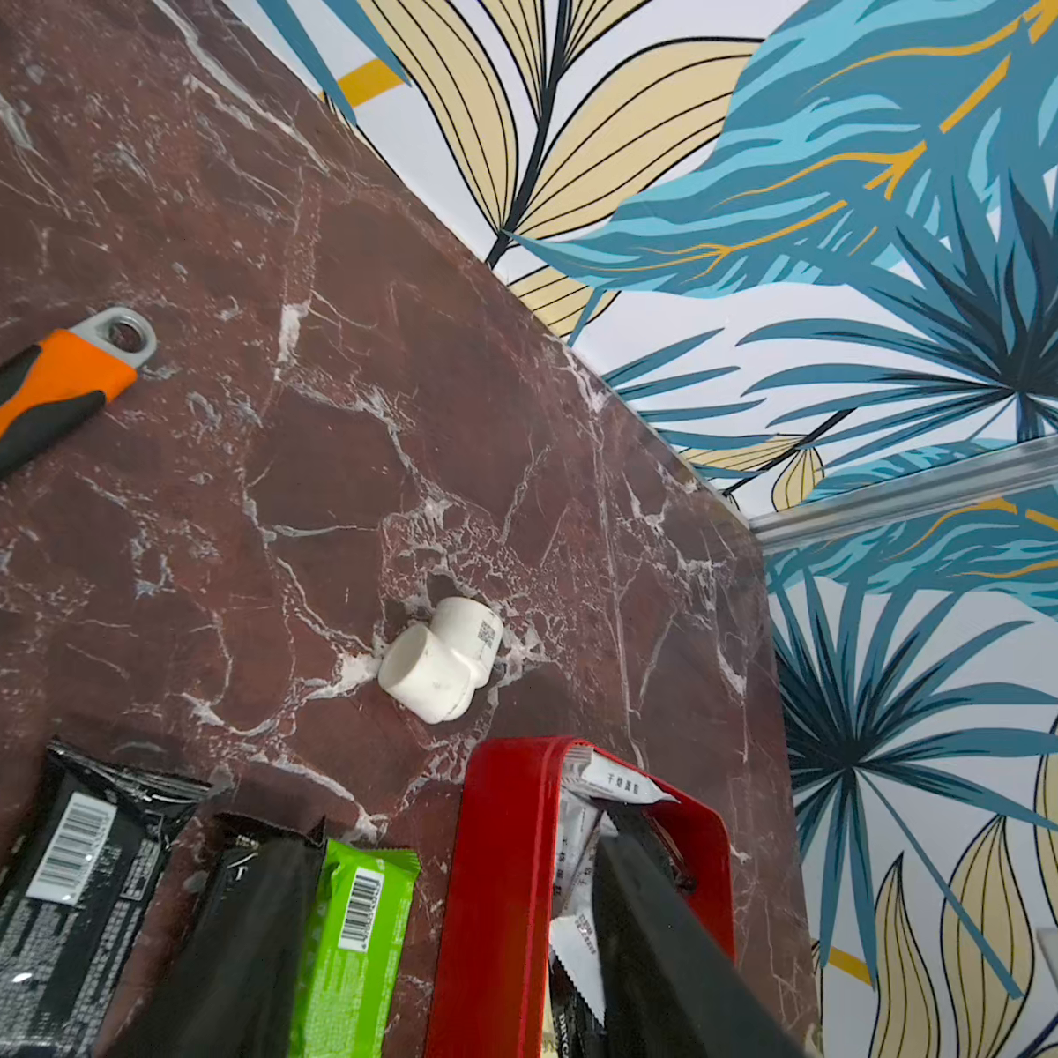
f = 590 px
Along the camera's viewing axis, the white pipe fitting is 277 mm out.
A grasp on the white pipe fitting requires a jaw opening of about 46 mm.
